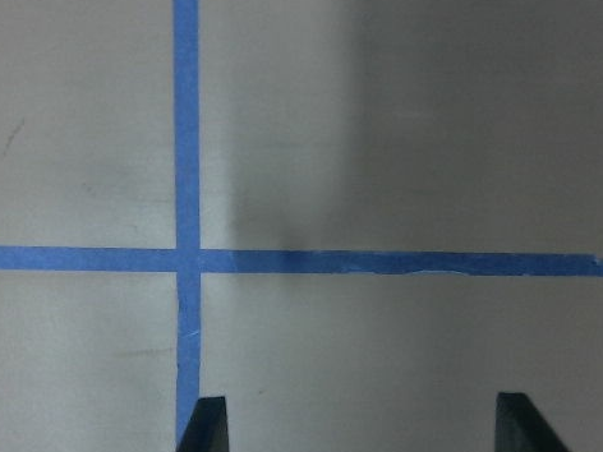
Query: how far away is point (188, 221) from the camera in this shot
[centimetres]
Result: 25.0 cm.
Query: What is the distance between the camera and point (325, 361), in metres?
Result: 0.262 m.
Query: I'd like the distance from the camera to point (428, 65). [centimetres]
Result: 24.3 cm.
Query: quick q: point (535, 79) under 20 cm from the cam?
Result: No.
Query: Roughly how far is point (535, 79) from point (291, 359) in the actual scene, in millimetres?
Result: 159 mm.
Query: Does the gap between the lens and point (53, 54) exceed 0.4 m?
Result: No.
